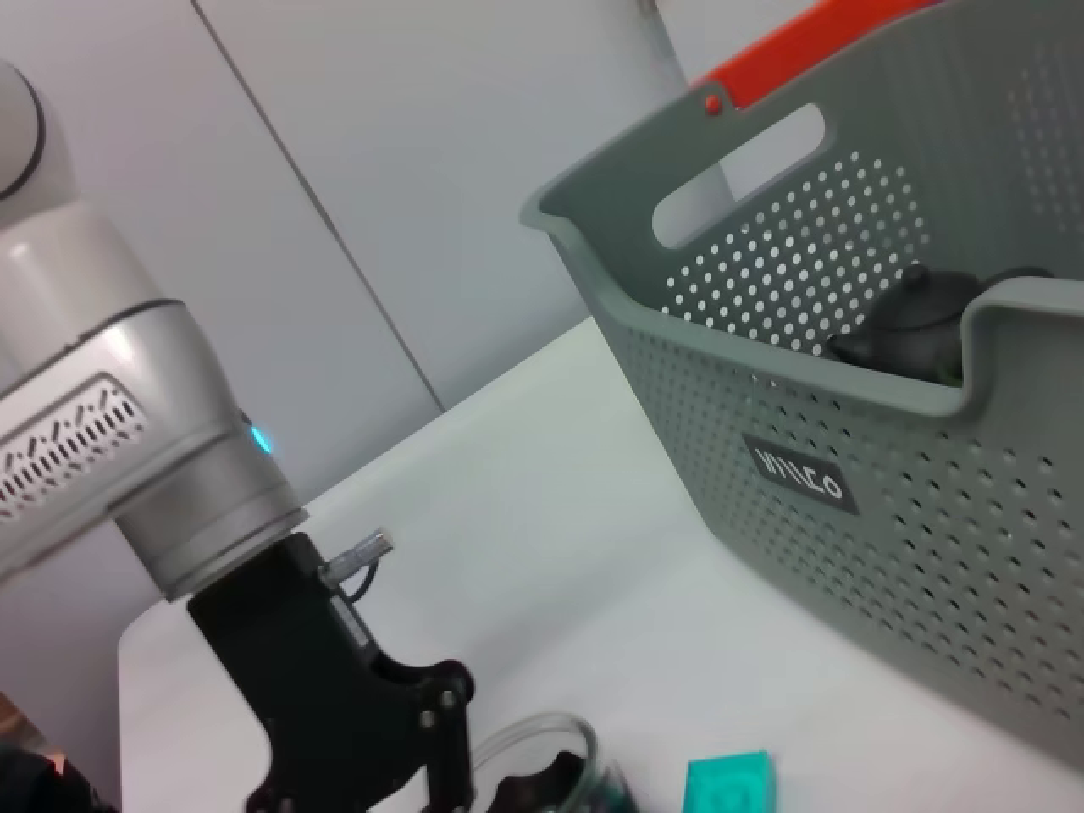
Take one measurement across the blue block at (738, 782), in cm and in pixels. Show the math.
True size: about 3.3 cm
Opposite edges: (686, 782), (774, 782)
Size in pixels = 774 - 686 = 88 px
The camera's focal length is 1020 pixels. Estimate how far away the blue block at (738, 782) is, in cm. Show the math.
Distance = focal length * true size / size in pixels = 1020 * 3.3 / 88 = 38.2 cm
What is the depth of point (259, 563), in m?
0.355
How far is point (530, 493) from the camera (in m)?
0.652
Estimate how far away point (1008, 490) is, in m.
0.266
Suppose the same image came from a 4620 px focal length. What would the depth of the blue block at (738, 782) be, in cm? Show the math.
Distance = focal length * true size / size in pixels = 4620 * 3.3 / 88 = 173.2 cm
